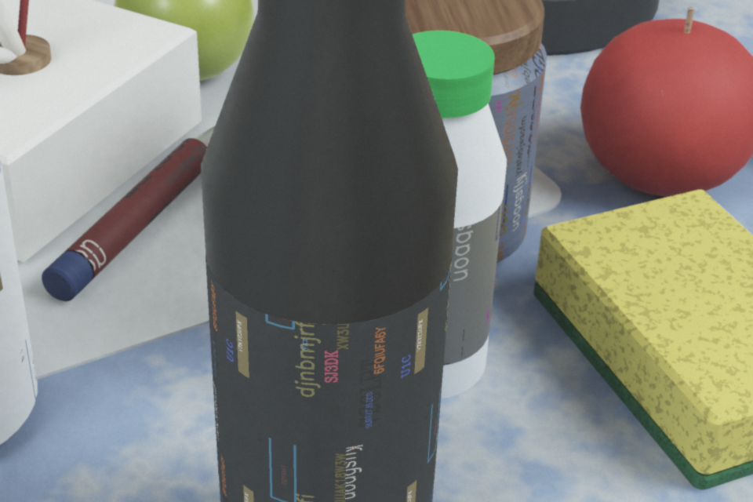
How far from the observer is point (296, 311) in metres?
0.30

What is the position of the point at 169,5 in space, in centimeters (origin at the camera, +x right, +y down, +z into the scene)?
(-8.9, -10.5, 57.6)

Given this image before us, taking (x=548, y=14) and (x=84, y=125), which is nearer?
(x=84, y=125)

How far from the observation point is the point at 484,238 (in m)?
0.42

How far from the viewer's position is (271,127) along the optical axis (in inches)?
11.20

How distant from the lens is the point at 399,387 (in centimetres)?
32.2

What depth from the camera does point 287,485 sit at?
0.34m

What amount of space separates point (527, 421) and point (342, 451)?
0.13 m

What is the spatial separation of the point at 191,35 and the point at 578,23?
19.1 centimetres

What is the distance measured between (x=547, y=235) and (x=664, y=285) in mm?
47

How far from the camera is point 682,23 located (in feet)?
1.74

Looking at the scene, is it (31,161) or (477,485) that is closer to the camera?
(477,485)

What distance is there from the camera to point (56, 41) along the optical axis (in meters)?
0.55

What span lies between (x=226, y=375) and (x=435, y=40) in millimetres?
133

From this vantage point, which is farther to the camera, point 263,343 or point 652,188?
point 652,188

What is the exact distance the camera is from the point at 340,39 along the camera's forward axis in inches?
10.84

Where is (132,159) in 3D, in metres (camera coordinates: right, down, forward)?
(-0.100, -0.037, 0.545)
